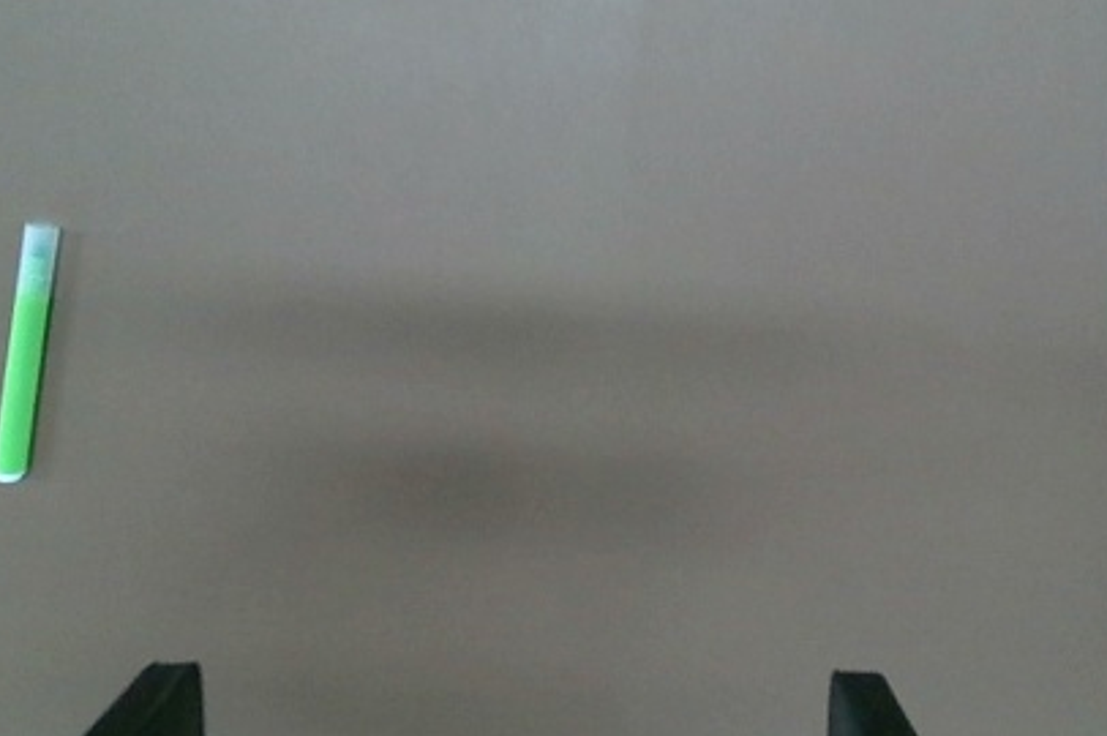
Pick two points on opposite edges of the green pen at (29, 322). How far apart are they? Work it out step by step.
Physical span ~ 13.5 cm
Edges: (9, 480), (42, 225)
Span in the image = sqrt((42 - 9)**2 + (480 - 225)**2) = 257 px
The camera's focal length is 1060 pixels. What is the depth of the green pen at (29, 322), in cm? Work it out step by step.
Depth = focal length * physical span / span in the image = 1060 * 13.5 / 257 = 55.7 cm
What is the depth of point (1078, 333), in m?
0.558
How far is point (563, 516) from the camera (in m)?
0.569
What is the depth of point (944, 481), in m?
0.571
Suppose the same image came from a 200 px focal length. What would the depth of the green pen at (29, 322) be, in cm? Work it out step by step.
Depth = focal length * physical span / span in the image = 200 * 13.5 / 257 = 10.5 cm
